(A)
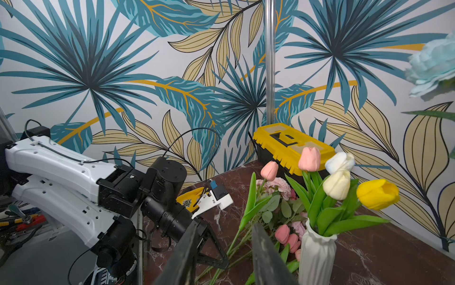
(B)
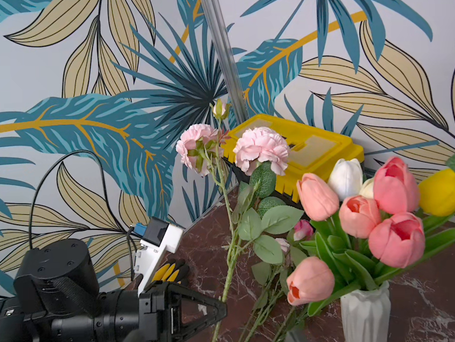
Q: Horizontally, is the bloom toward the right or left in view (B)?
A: right
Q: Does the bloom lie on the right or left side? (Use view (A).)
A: right
